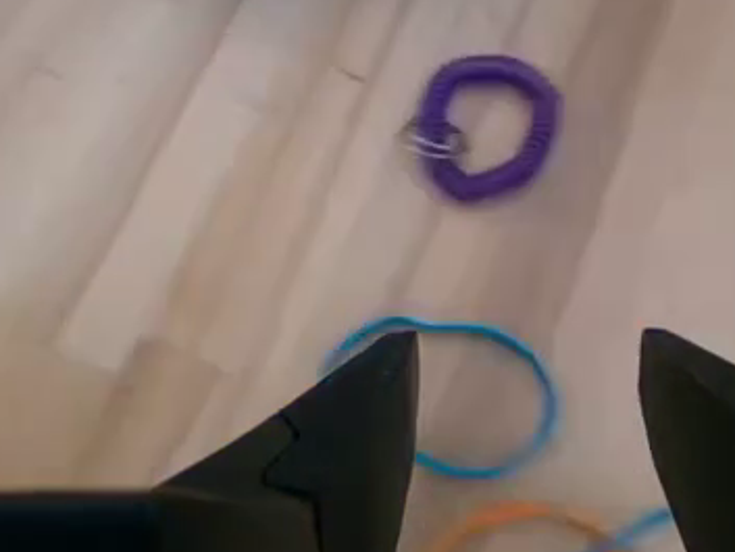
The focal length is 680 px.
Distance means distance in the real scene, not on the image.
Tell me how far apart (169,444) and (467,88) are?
0.480ft

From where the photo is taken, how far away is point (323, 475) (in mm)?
65

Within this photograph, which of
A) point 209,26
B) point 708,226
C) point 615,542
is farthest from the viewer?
point 209,26

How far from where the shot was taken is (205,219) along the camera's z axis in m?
0.224

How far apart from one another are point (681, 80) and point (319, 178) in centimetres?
13.2

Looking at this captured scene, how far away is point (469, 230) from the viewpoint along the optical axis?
216 mm

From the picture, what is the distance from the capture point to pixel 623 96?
22.4 centimetres

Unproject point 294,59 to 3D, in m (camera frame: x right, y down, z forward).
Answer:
(-0.024, -0.075, 0.237)

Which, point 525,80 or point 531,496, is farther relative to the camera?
point 525,80

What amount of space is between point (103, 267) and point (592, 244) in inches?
6.07

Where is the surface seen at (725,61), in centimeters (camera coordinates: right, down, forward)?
(13.0, -7.8, 22.4)

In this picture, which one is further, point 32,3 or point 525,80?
point 32,3

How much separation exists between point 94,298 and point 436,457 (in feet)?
0.375

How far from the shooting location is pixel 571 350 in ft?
0.667

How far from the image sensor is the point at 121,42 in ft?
0.800

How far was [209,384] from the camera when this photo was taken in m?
0.210

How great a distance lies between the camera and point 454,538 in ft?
0.632

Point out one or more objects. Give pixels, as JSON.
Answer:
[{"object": "purple coil band", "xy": [492, 130]}]
